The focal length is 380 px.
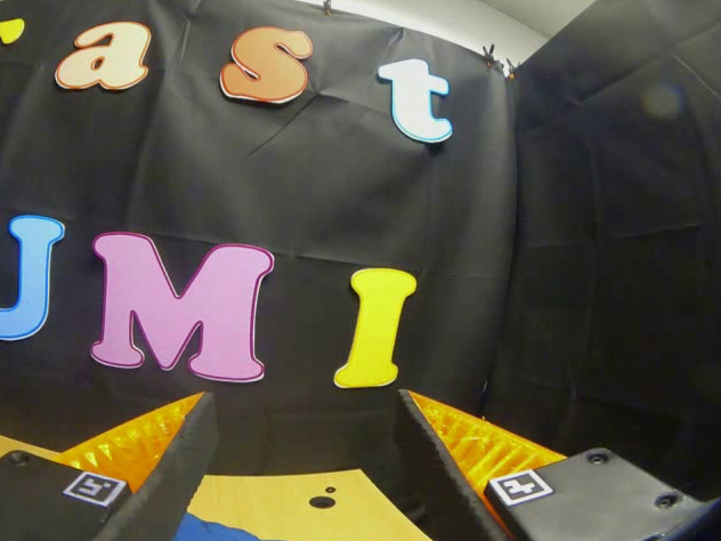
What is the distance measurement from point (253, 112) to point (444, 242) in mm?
562

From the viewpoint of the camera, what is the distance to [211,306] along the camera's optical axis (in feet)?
2.19

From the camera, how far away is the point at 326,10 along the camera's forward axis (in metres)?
0.82

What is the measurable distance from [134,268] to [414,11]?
1484 millimetres

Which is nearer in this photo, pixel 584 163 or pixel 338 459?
pixel 584 163

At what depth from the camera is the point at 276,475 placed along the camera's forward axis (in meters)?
0.77

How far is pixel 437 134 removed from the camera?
0.87 metres

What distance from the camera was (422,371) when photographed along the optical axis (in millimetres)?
866

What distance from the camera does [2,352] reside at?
0.49 meters

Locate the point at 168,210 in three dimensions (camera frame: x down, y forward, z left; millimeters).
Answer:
(-130, 637, 374)

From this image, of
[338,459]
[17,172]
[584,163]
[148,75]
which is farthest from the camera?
[338,459]

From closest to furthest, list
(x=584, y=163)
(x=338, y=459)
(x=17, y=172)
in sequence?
(x=17, y=172), (x=584, y=163), (x=338, y=459)

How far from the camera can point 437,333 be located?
87.1 cm

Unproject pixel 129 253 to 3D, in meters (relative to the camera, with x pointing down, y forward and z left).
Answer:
(-0.029, 0.611, 0.447)

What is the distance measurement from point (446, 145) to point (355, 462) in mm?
962

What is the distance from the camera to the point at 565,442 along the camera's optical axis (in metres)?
0.64

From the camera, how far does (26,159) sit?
51.0cm

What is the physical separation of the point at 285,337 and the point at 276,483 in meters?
0.43

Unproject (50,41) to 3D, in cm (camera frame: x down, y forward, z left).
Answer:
(-66.3, 49.4, 76.8)

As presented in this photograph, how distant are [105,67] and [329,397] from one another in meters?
1.03

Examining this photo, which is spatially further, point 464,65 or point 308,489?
point 464,65

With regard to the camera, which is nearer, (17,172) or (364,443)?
(17,172)

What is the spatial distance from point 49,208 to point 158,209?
10.07 inches
